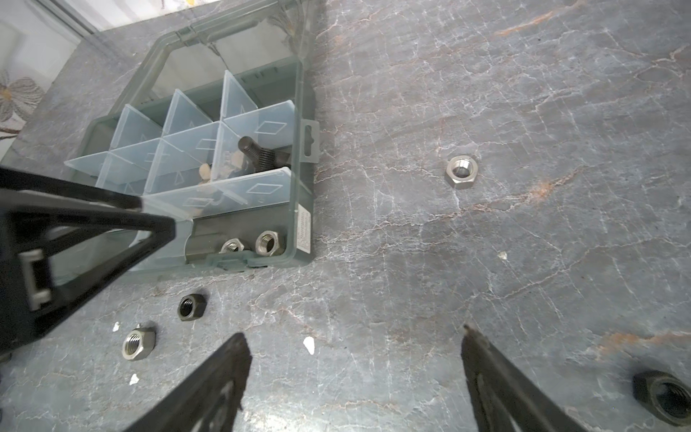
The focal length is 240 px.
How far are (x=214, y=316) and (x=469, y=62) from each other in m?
0.341

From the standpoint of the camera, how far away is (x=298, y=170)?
0.646ft

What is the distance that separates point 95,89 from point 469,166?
2.131 feet

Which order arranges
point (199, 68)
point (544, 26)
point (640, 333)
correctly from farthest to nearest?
1. point (199, 68)
2. point (544, 26)
3. point (640, 333)

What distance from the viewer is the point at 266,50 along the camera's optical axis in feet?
1.129

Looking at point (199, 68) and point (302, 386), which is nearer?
point (302, 386)

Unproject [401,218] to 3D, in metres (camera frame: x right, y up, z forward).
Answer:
(0.041, -0.009, 0.212)

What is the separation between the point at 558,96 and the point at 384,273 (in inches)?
8.21

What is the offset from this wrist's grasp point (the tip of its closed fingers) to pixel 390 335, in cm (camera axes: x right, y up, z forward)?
(2.8, -4.0, 8.9)

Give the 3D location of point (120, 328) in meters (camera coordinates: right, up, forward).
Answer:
(-0.241, -0.116, 0.251)

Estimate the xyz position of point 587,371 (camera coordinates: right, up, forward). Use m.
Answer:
(0.142, -0.094, 0.149)

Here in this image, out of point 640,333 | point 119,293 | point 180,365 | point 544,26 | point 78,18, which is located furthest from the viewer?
point 78,18

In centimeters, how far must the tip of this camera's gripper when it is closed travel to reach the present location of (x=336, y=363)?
11.2

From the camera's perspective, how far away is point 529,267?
175 mm

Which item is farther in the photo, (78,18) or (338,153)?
(78,18)

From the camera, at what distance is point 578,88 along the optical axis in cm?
21.1

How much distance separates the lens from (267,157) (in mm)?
237

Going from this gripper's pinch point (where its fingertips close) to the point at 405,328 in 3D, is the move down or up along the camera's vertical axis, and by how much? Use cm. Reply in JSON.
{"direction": "down", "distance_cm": 3.4}

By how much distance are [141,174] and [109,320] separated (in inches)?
5.98

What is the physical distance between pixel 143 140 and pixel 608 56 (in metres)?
0.486

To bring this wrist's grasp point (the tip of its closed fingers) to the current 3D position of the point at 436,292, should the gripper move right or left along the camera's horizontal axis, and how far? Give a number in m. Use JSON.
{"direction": "right", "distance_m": 0.063}

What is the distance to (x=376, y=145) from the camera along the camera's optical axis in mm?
245

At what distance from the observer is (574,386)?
5.82 inches

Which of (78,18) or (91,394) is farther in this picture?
(78,18)

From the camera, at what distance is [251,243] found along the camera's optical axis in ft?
0.793

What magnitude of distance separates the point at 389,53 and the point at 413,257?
0.222 metres

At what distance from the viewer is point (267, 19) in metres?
0.370
